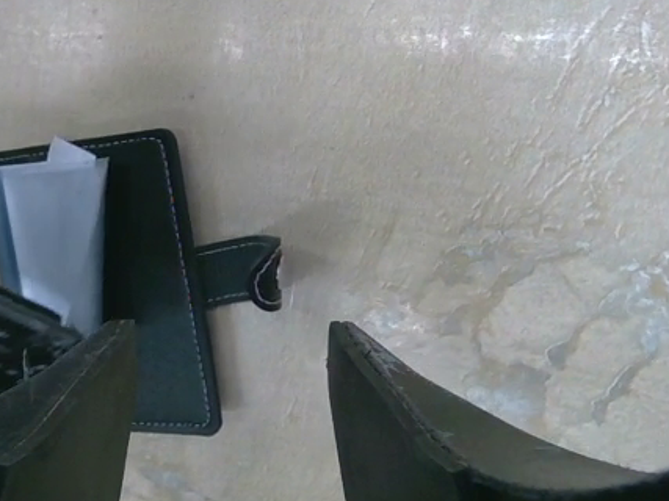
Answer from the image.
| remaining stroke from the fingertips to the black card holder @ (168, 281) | 60 mm |
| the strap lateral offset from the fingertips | 3 mm to the right |
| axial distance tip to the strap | 63 mm |
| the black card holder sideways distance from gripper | 21 mm to the left |
